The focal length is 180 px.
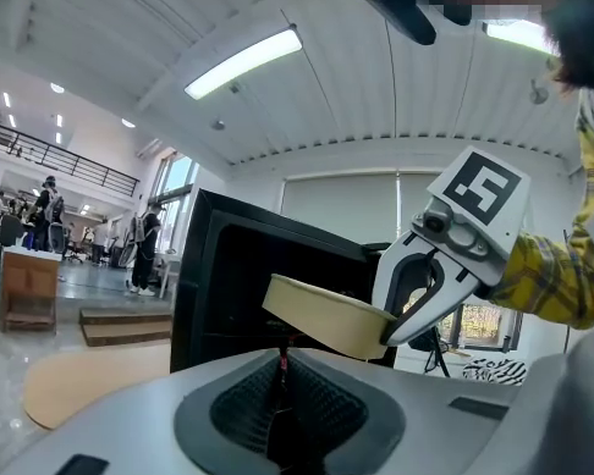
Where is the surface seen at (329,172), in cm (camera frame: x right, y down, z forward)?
(43.6, -87.4, 243.3)

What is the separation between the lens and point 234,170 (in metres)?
3.15

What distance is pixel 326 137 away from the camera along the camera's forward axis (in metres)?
2.31

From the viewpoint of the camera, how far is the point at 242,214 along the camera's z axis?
0.655 ft

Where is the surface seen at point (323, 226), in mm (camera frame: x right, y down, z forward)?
(347, -148, 2434)

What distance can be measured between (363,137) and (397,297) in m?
2.54

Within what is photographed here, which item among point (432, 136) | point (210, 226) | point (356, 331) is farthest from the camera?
point (432, 136)

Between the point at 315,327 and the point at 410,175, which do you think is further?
the point at 410,175

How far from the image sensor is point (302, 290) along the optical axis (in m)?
0.17

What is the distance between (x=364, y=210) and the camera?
227.8 cm

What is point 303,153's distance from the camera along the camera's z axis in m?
2.60

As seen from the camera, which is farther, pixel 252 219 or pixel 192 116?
pixel 192 116

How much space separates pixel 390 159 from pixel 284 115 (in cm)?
138.0

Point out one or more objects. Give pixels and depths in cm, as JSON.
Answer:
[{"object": "container", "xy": [326, 316], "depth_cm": 14.7}]

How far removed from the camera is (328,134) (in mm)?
2265

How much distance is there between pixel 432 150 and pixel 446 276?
100.40 inches

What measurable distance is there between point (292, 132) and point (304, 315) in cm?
258.7

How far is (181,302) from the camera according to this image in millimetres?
166
